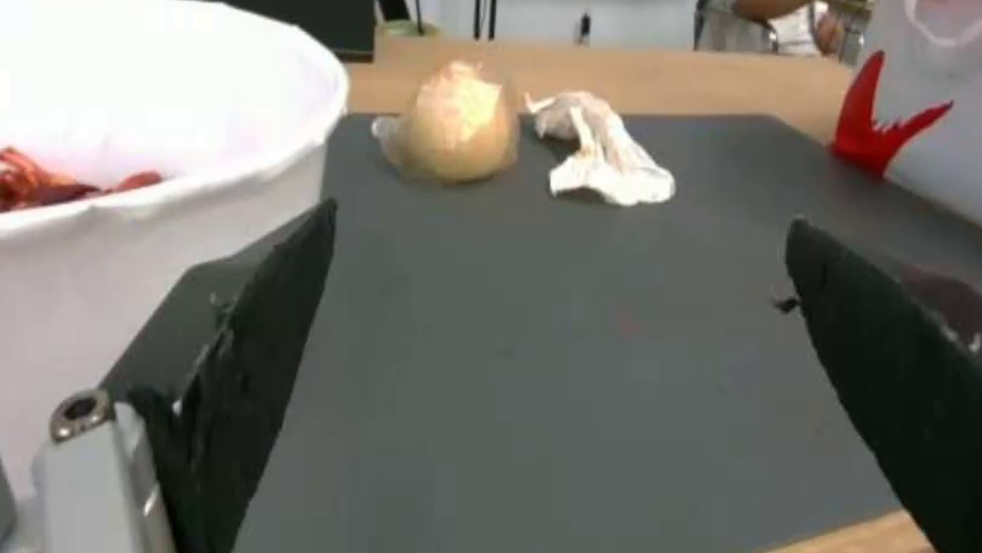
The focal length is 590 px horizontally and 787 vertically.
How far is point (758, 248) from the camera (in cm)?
40.0
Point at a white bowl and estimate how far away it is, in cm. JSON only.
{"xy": [217, 97], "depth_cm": 30.8}
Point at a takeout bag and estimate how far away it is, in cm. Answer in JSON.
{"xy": [969, 109], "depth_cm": 42.8}
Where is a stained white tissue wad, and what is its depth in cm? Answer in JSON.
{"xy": [609, 164], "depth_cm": 45.0}
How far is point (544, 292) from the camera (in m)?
0.329
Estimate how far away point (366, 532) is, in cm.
20.3
